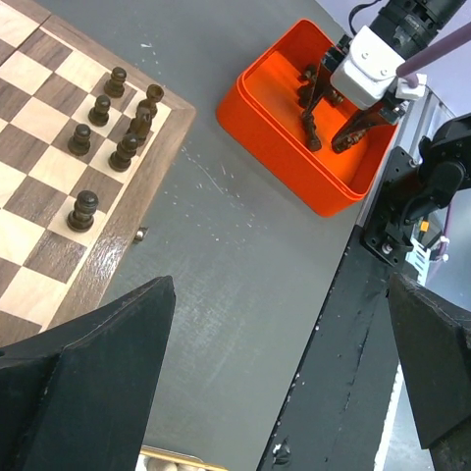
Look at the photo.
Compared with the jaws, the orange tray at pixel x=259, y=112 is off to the left.
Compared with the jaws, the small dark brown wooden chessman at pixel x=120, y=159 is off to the left.
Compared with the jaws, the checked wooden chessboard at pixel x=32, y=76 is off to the left.
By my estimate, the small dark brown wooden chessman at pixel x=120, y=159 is 301 millimeters from the camera.
